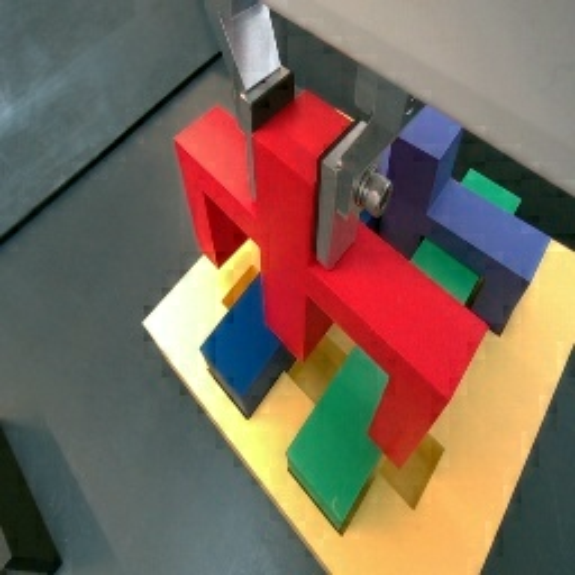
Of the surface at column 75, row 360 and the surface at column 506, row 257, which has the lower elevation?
The surface at column 75, row 360 is lower.

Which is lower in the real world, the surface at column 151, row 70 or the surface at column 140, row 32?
It's the surface at column 151, row 70.

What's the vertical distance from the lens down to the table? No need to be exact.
It's 27 cm up.

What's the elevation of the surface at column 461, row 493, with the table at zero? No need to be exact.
It's 5 cm up.

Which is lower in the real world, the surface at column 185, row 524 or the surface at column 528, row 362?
The surface at column 185, row 524 is lower.

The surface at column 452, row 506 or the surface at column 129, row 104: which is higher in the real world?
It's the surface at column 452, row 506.

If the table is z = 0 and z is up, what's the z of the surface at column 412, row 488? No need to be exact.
Its height is 3 cm.

